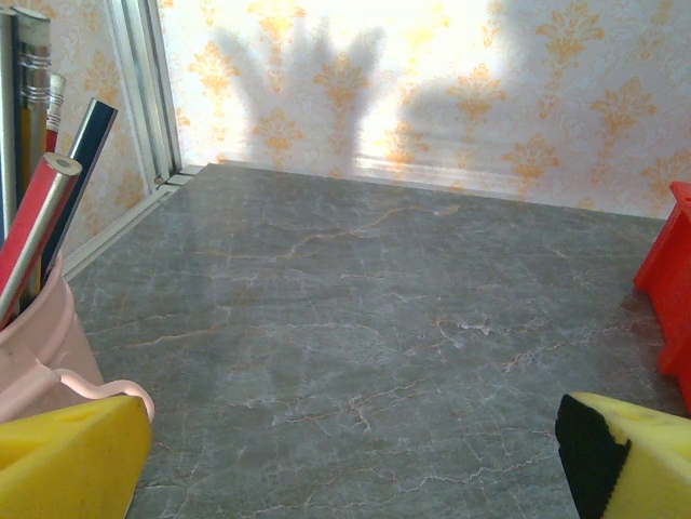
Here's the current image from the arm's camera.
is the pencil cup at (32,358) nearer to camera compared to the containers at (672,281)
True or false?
true
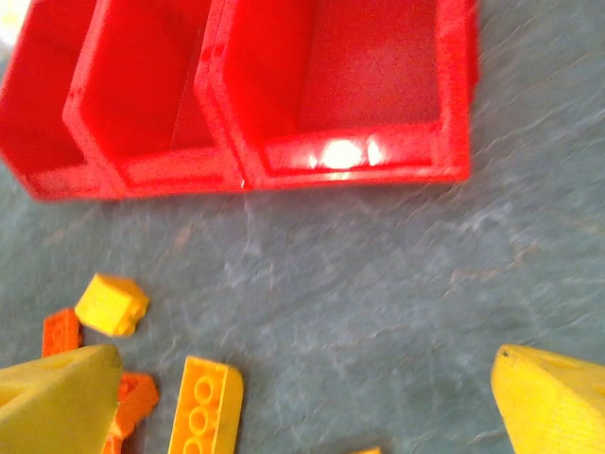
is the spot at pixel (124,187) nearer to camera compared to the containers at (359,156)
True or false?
false
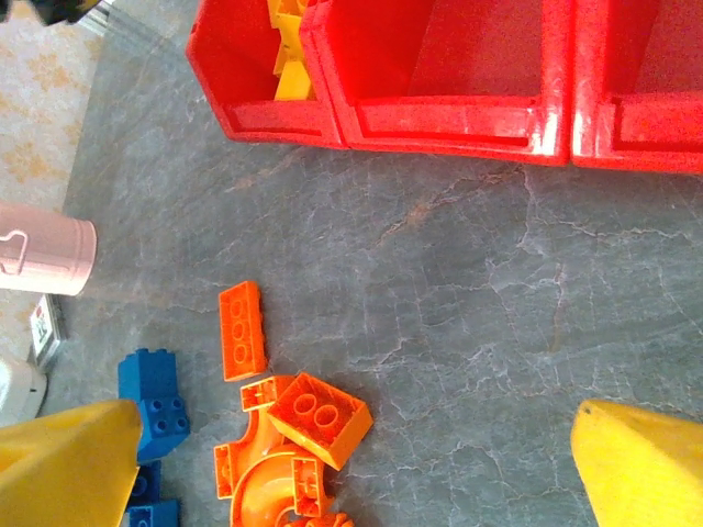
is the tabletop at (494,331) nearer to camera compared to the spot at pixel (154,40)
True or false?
true
